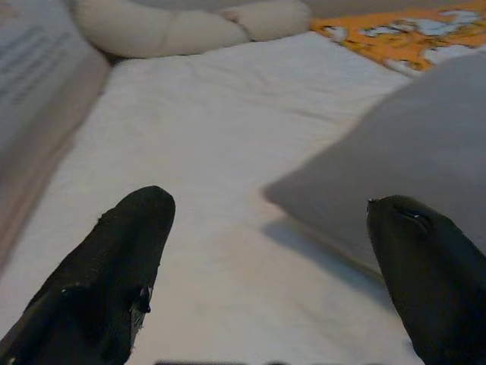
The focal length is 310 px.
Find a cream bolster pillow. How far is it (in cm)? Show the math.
Location: (125, 28)
Opposite edges: (81, 28), (307, 28)
Span in pixels = 307 - 81 = 226 px
True span ≈ 67.0 cm
Distance = focal length · true span / span in pixels = 310 · 67.0 / 226 = 91.9 cm
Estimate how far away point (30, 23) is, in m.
0.57
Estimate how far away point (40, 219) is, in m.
0.42
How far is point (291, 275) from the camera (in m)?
0.32
